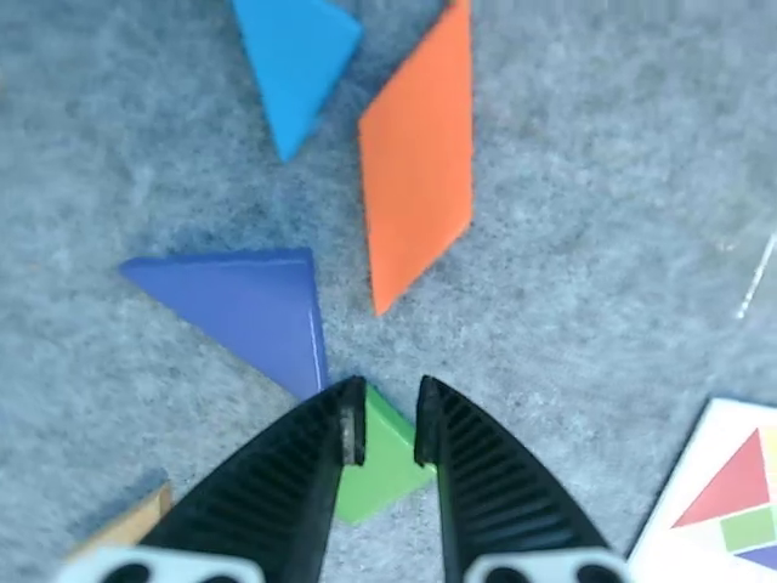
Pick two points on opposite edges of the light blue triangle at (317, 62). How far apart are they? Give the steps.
Real size ≈ 2.2 cm
Endpoints: (257, 81), (356, 50)
Apparent size = √((356 − 257)² + (81 − 50)²) = 104 px
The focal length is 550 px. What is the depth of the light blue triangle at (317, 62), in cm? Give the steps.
Depth = focal length × real size / apparent size = 550 × 2.2 / 104 = 11.6 cm
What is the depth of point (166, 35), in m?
0.12
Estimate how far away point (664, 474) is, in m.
0.17
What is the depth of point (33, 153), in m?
0.14
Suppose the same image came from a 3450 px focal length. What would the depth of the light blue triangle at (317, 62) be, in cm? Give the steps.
Depth = focal length × real size / apparent size = 3450 × 2.2 / 104 = 73.0 cm
